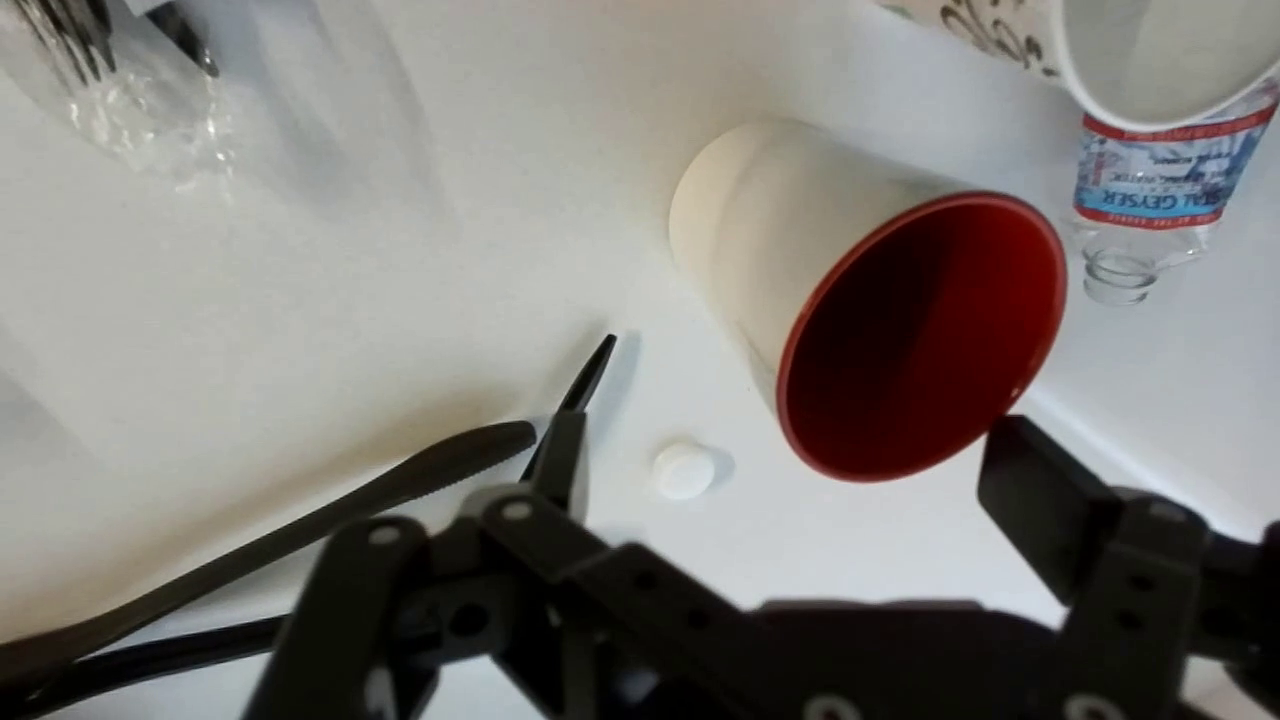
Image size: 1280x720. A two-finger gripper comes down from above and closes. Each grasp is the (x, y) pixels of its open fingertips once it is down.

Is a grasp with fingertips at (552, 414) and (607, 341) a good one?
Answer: No

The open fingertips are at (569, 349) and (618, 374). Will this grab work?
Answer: Yes

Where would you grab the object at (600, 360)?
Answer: [[560, 349], [623, 376]]

